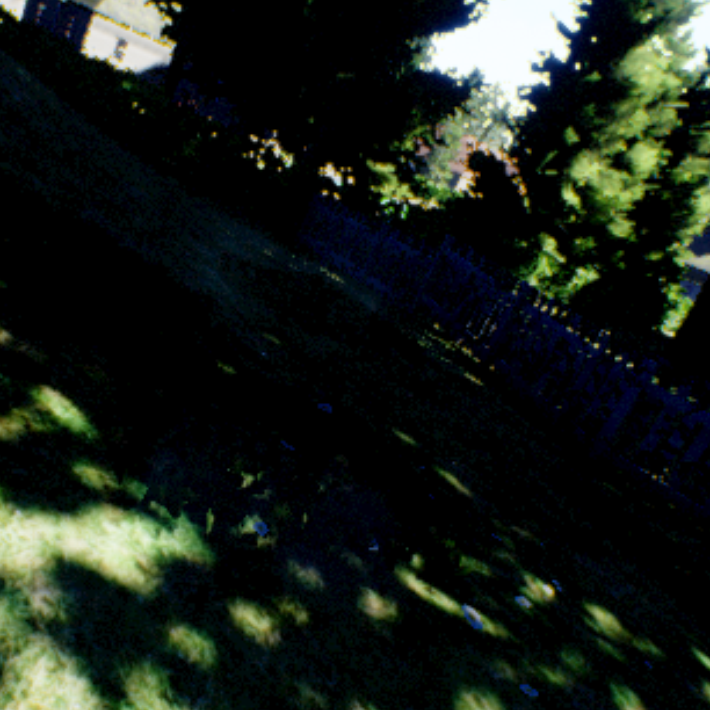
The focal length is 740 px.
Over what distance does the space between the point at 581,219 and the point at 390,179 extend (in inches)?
342

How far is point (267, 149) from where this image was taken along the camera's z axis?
21.2 metres

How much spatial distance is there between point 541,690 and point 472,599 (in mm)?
466

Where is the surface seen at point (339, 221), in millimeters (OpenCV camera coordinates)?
(-409, -2952, 16735)

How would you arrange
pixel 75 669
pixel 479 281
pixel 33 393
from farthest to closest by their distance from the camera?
pixel 479 281
pixel 33 393
pixel 75 669

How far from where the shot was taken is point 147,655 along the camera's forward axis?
178cm

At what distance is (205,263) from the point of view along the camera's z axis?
18.9 ft

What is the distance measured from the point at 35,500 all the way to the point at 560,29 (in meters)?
33.4

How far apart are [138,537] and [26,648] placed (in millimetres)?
617

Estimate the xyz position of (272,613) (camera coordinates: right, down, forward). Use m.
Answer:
(-0.26, 0.81, 2.26)

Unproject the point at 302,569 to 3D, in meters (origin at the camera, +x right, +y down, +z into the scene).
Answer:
(-0.19, 0.75, 2.56)

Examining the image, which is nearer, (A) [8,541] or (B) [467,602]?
(A) [8,541]

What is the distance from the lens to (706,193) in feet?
143

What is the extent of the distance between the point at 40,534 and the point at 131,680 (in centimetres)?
48

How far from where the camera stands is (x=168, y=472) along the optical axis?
100 inches

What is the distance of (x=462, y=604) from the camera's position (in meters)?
2.99

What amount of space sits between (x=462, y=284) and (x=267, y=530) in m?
9.38

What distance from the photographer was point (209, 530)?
232 centimetres

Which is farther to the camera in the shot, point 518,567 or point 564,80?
point 564,80

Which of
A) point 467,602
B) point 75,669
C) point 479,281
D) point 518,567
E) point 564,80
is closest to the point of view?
point 75,669

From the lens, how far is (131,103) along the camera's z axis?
2402 cm

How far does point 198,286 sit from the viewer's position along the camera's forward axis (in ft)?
16.4
